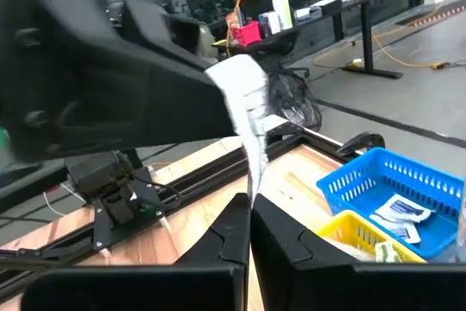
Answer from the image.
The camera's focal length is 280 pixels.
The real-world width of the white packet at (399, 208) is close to 4.7 centimetres.
